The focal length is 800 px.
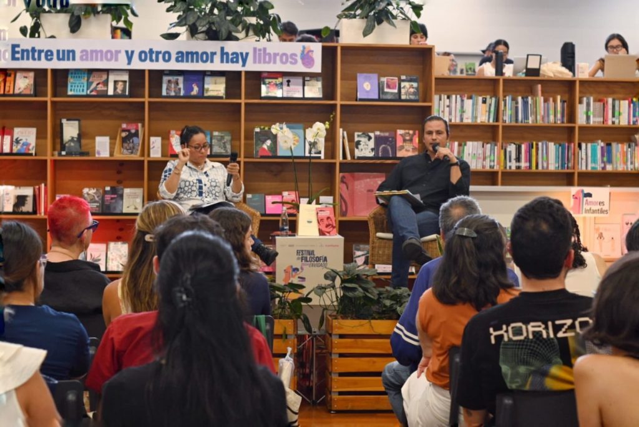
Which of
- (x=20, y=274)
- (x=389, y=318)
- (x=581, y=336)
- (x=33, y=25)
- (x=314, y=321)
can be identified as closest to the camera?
(x=581, y=336)

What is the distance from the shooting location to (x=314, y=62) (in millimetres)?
6316

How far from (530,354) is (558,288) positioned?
0.18 m

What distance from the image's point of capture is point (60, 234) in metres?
3.10

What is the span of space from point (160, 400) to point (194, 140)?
4564 mm

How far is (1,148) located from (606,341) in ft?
19.5

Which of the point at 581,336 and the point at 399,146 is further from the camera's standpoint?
the point at 399,146

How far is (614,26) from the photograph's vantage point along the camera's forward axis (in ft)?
34.4

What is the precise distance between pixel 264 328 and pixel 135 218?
4.07m

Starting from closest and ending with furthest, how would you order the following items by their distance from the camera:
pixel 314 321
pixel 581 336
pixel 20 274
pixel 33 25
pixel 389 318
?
pixel 581 336
pixel 20 274
pixel 389 318
pixel 314 321
pixel 33 25

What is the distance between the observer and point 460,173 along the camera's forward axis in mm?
5762

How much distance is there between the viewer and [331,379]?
4305mm

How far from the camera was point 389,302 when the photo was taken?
438 cm

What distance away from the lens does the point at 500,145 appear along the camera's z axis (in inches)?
306

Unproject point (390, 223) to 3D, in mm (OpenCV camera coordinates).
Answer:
(497, 67, 5570)

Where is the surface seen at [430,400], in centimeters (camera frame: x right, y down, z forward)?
(36, 60, 257)

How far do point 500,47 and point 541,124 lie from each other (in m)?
1.24

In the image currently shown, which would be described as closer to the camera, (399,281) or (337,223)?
(399,281)

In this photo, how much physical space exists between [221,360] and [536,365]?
2.85 feet

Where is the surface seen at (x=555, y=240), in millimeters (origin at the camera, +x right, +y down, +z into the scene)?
(582, 67, 1976)

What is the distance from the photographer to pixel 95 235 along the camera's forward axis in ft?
22.1

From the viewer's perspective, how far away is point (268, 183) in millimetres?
6770
